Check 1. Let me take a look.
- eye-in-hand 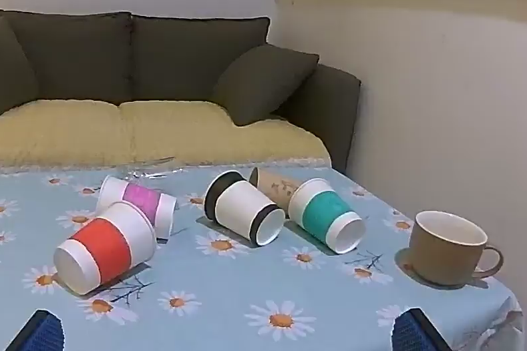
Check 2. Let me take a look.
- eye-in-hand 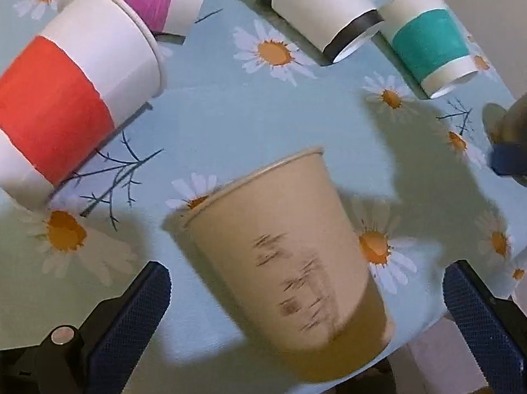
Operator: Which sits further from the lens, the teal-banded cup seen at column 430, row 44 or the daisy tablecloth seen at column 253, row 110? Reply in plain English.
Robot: I think the teal-banded cup.
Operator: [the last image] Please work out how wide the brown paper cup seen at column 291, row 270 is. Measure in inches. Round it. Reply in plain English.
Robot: The brown paper cup seen at column 291, row 270: about 2 in.
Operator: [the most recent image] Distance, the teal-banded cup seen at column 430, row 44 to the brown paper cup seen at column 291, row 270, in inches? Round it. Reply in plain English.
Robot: They're about 9 in apart.
